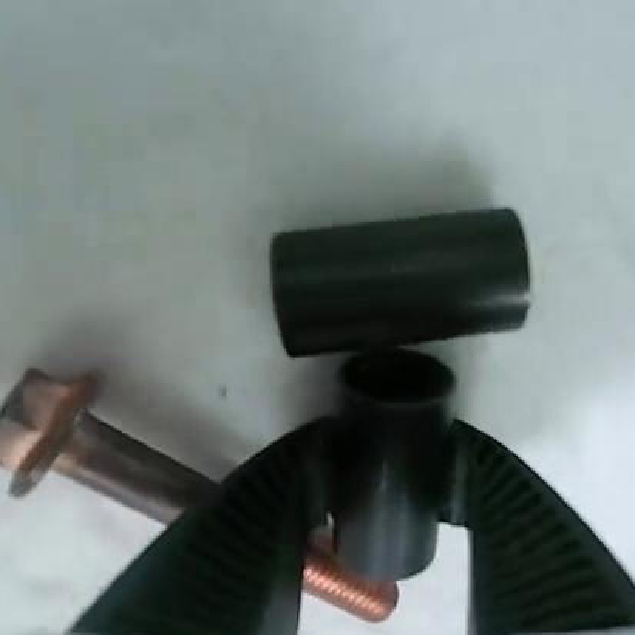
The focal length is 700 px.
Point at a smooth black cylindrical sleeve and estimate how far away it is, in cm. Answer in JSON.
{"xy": [379, 285], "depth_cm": 9.6}
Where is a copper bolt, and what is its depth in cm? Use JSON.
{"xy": [45, 428], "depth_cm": 9.8}
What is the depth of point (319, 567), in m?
0.12
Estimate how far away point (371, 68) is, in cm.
9.8
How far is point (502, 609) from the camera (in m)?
0.09
